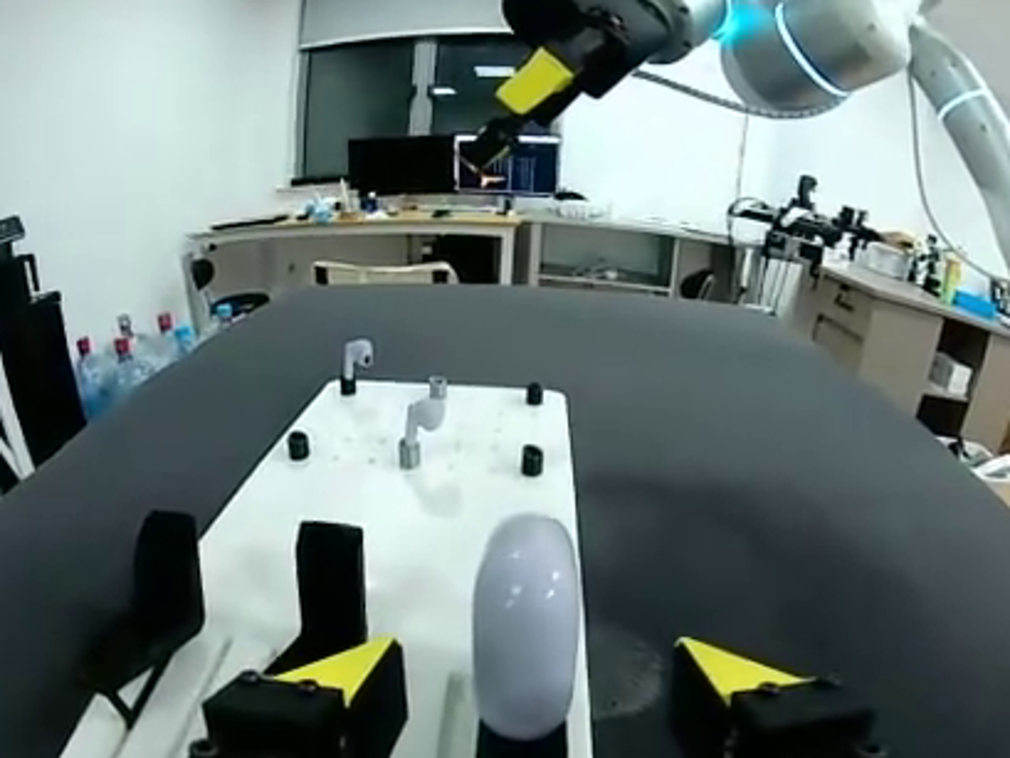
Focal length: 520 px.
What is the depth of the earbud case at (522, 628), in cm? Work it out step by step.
True size ≈ 2.2 cm
Opposite edges: (472, 628), (579, 628)
Size in the image = 579 - 472 = 107 px
Distance = focal length × true size / size in the image = 520 × 2.2 / 107 = 10.7 cm
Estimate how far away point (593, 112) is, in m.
2.38
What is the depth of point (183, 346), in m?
1.40
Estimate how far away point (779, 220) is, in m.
1.85
